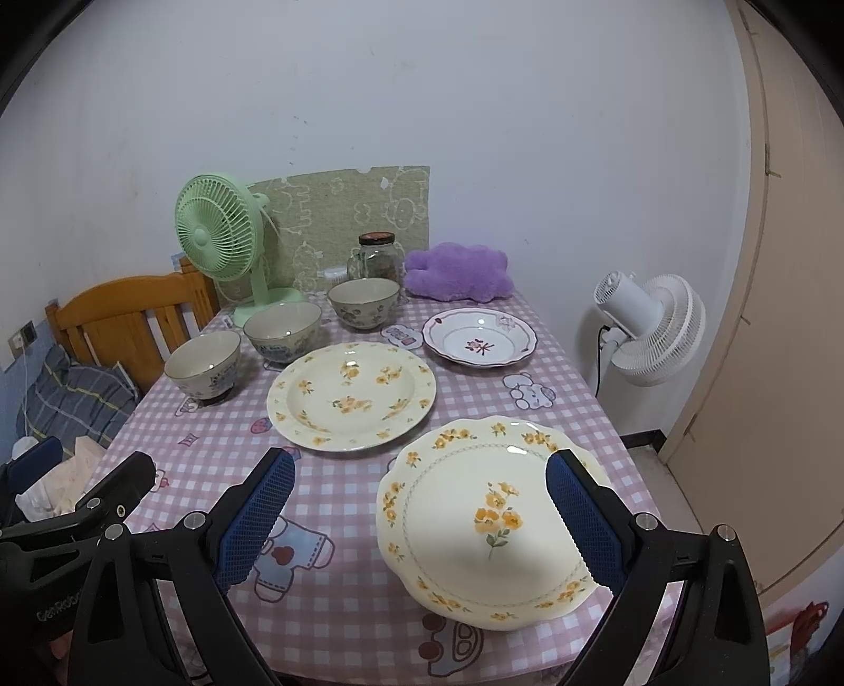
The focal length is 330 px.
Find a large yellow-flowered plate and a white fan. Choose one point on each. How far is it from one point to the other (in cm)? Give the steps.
Large yellow-flowered plate: at (351, 394), depth ≈ 41.1 cm
White fan: at (652, 327), depth ≈ 58.8 cm
Difference in the image plane ≈ 61.8 cm
Depth difference = 58.8 − 41.1 = 17.7 cm
Distance = √(difference in the image plane² + depth difference²) = √(61.8² + 17.7²) = 64.3 cm
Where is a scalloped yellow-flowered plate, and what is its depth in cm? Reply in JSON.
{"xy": [488, 515], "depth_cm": 26.5}
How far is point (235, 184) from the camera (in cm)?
40.9
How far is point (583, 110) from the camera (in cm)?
50.9
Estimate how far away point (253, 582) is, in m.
0.20
